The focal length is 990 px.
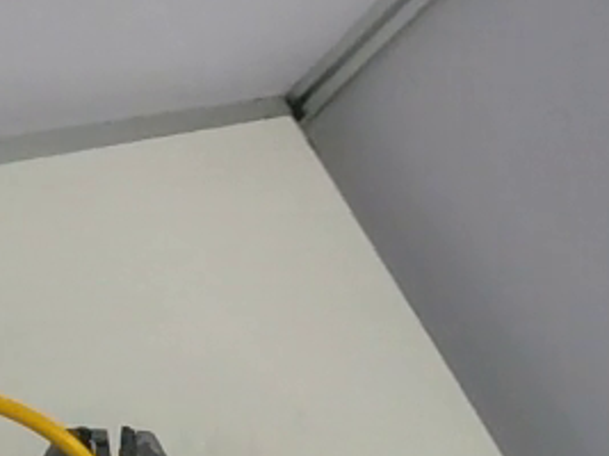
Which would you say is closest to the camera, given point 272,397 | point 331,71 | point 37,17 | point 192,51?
point 37,17

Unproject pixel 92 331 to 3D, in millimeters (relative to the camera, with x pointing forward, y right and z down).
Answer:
(641, -141, 68)

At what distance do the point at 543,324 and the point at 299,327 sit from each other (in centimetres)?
21.9

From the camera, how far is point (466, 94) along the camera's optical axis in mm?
867

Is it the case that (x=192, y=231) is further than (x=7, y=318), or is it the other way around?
(x=192, y=231)

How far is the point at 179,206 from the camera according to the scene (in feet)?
2.487

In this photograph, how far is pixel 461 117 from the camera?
872 mm

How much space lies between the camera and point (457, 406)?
831 millimetres

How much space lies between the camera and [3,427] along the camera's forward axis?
1.836 feet

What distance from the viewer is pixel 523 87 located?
2.744 ft

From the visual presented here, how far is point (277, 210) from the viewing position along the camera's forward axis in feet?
2.709

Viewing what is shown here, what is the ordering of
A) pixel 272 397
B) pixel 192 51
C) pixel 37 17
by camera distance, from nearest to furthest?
pixel 37 17
pixel 272 397
pixel 192 51

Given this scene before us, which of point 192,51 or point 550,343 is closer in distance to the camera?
point 192,51

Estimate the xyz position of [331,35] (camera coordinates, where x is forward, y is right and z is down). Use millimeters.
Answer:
(887, 18, -163)

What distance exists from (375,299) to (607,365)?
0.189 metres

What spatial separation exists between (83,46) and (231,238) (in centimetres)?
19.3

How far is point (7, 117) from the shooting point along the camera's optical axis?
0.681 m

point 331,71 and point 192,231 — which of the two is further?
point 331,71

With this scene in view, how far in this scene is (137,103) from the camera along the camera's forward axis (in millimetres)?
783

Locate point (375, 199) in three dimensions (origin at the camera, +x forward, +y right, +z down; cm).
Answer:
(93.9, 6.0, -2.4)

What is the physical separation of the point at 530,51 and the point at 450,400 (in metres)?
0.281

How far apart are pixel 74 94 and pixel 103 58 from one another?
39 millimetres

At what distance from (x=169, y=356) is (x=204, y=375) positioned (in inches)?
1.12
